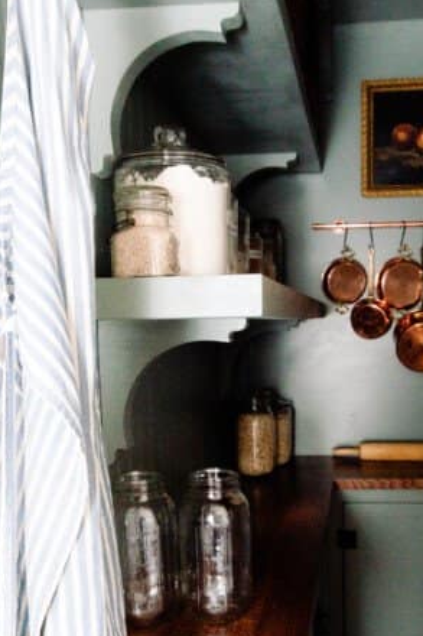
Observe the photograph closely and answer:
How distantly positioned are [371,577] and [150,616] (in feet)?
3.98

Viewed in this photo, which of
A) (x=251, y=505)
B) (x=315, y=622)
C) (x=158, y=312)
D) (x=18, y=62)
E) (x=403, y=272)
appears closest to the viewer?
(x=18, y=62)

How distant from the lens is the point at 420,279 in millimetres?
2347

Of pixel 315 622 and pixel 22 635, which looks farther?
pixel 315 622

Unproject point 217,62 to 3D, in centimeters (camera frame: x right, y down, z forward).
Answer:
(2, -45, 129)

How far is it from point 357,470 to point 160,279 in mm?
1446

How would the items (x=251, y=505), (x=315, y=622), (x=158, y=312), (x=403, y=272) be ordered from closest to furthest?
(x=158, y=312), (x=315, y=622), (x=251, y=505), (x=403, y=272)

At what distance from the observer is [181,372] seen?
1661 mm

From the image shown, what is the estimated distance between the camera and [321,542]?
1388 millimetres

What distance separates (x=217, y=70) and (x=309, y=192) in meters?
1.17

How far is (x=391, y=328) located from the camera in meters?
2.38

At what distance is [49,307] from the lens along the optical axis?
65 centimetres

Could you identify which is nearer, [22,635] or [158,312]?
[22,635]

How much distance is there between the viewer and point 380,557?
78.2 inches

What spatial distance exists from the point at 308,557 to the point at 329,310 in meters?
1.27

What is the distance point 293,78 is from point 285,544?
918mm

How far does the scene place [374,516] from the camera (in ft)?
6.52

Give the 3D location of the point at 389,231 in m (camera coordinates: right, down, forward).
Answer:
(0.63, -0.29, 2.41)

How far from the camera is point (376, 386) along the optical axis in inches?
93.5

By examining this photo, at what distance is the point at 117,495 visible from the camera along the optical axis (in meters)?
1.02

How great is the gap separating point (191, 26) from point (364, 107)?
60.2 inches

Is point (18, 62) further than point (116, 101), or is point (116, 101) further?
point (116, 101)

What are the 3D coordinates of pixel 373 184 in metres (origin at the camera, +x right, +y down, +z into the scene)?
(0.57, -0.45, 2.40)
